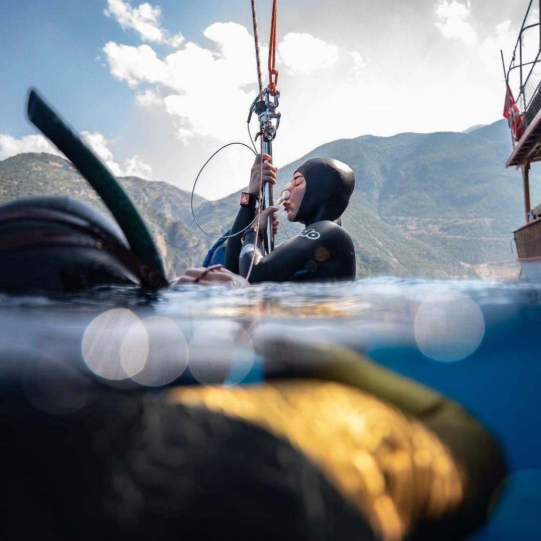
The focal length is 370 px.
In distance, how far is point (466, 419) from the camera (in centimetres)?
112

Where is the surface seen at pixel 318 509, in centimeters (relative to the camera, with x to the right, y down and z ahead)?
(9, 47, 72)

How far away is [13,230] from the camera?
1.91 meters

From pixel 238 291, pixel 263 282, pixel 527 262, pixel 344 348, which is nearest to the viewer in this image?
pixel 344 348

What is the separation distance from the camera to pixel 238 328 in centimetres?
145

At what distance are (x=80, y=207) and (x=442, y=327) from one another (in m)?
2.00

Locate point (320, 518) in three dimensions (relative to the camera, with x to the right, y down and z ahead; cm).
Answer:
(10, 48, 72)

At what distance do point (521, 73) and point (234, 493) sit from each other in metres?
17.5

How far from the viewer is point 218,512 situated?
27.1 inches

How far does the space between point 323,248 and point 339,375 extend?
2713mm

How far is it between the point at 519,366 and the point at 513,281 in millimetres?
1800

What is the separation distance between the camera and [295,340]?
1.26 metres

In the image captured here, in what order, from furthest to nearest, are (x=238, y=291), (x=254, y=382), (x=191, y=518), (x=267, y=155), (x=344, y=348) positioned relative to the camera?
(x=267, y=155) > (x=238, y=291) > (x=344, y=348) > (x=254, y=382) > (x=191, y=518)

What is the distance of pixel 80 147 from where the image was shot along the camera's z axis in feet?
6.64

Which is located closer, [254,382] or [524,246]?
[254,382]

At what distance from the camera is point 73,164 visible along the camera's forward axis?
2.07 meters

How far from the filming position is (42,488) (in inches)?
25.9

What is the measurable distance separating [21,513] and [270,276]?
3.06 m

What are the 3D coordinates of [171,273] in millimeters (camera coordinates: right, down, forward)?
(-16908, 556, 63125)

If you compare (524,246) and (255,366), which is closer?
(255,366)

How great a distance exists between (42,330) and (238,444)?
0.86m

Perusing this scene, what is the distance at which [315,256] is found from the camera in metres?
3.72
